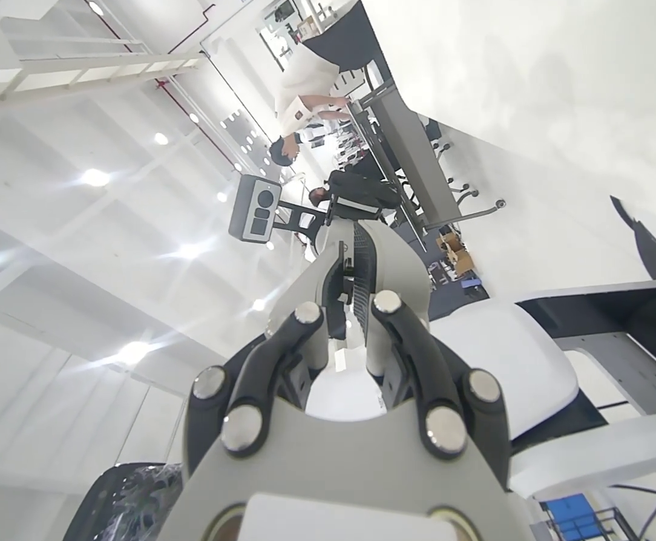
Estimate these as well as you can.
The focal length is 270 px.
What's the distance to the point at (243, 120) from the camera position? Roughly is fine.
Its depth is about 655 centimetres.

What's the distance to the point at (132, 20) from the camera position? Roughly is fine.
Its depth is about 558 centimetres.

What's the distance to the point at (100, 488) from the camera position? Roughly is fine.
Its depth is about 62 centimetres.

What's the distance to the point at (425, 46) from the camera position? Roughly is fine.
Its depth is about 33 centimetres.

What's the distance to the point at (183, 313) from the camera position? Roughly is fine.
Its depth is about 533 centimetres.

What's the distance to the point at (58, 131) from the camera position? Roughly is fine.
Its depth is about 469 centimetres.

